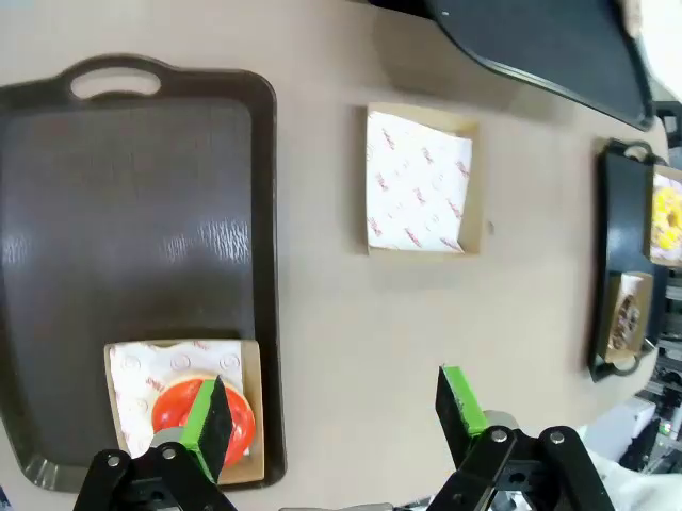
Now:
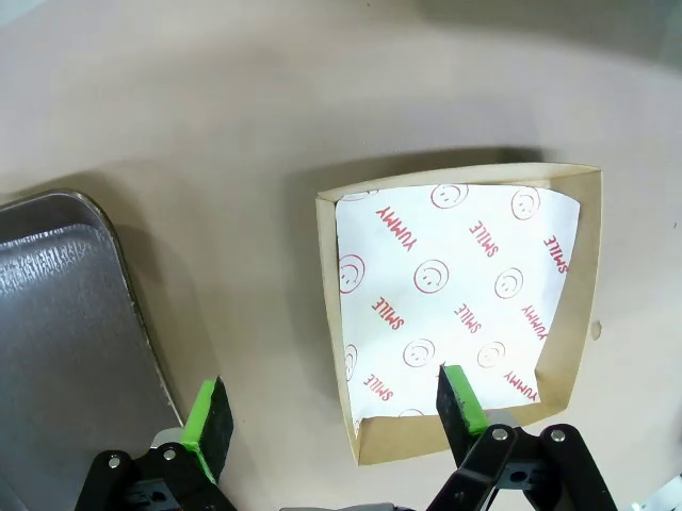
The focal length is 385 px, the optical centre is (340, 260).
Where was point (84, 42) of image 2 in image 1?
[257, 18]
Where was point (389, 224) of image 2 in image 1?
[386, 136]
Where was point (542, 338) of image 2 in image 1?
[458, 217]
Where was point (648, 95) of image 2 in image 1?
[510, 107]
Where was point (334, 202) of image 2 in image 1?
[366, 118]
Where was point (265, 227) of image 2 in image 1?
[331, 126]
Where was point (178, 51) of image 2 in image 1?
[305, 41]
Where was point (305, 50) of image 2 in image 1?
[359, 58]
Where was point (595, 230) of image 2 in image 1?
[479, 151]
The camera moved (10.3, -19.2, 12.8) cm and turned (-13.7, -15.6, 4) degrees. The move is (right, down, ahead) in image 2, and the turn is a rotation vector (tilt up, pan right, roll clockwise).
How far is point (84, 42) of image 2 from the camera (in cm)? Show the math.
In image 1: (257, 18)
Lens distortion: too large to triangulate
Depth by eye ≈ 13.3 cm
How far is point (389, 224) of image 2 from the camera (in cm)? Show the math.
In image 1: (386, 136)
Lens distortion: small
With the camera's turn undone = (386, 136) rotated by (13.7, 15.6, -4) degrees = (498, 0)
Parallax in y = 0 − 224 = -224 px
Pixels from centre = 0 − 260 = -260 px
Depth = (focal length × move down − pixels from centre × move ahead) / parallax = (385 × (-19.2) − (-260) × 12.8) / (-224) = (-7392 − (-3328)) / (-224) = -4064 / (-224) = 18.1 cm
